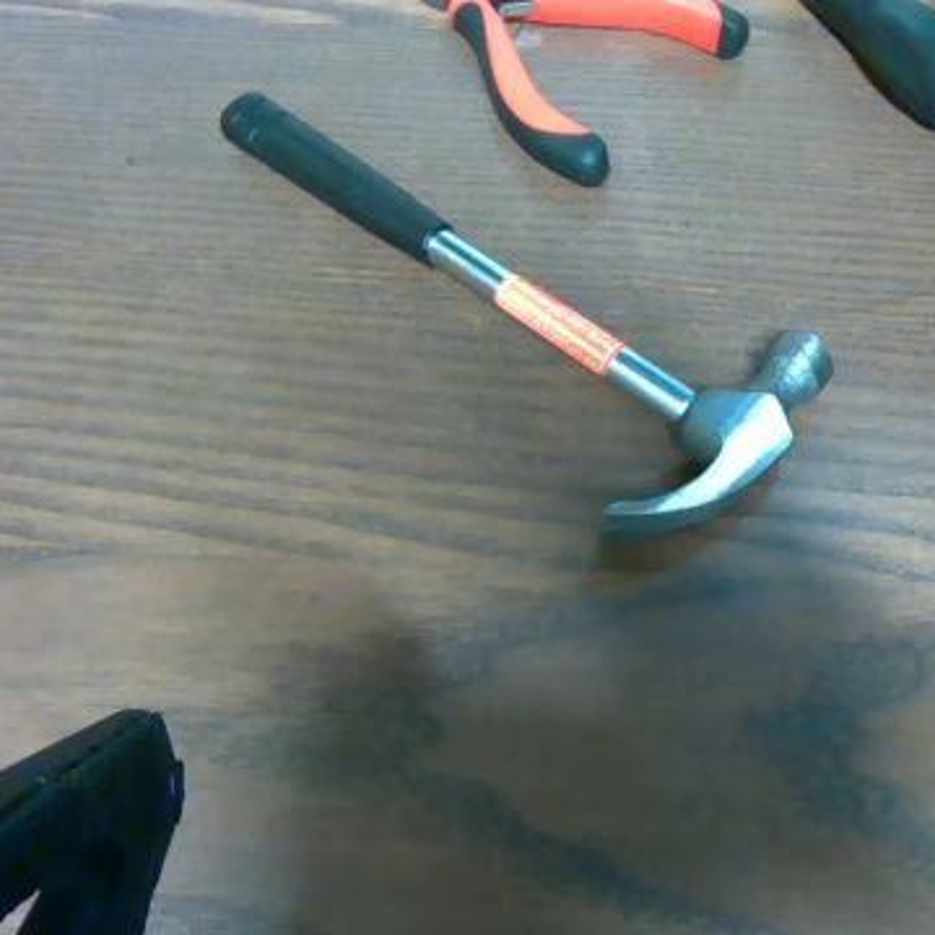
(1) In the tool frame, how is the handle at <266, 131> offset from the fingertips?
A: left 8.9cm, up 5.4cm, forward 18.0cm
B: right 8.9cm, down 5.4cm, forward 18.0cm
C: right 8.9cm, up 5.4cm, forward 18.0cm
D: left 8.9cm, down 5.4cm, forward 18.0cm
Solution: A
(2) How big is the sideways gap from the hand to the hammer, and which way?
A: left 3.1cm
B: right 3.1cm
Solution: B
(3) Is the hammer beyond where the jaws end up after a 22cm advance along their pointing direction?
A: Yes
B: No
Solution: B
